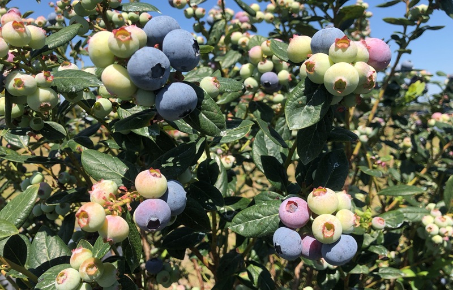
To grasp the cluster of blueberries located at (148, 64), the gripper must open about five centimetres.
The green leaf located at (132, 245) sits nineteen centimetres from the camera.
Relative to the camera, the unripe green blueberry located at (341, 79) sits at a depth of seventeen centimetres.
